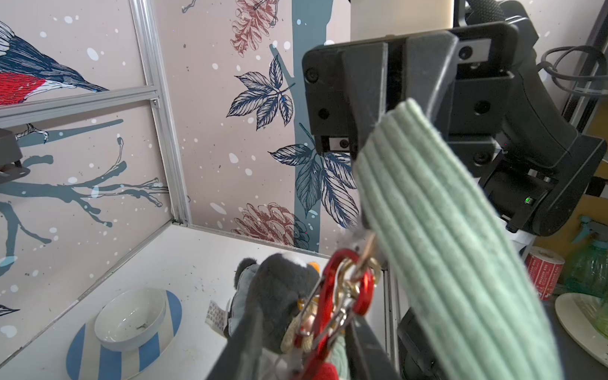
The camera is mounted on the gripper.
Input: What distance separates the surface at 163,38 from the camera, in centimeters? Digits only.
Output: 67.6
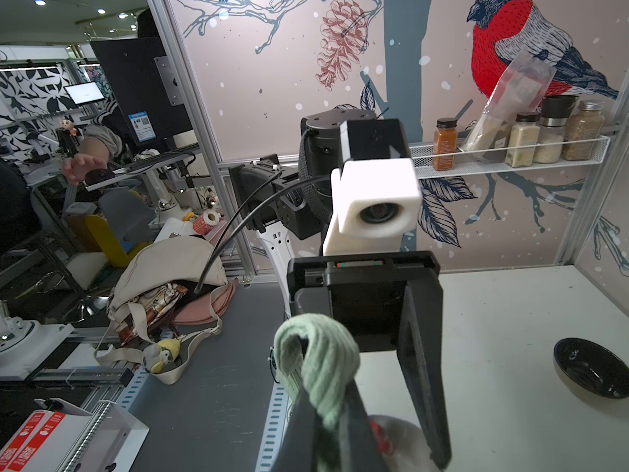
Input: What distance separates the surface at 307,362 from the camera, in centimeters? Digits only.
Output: 8.1
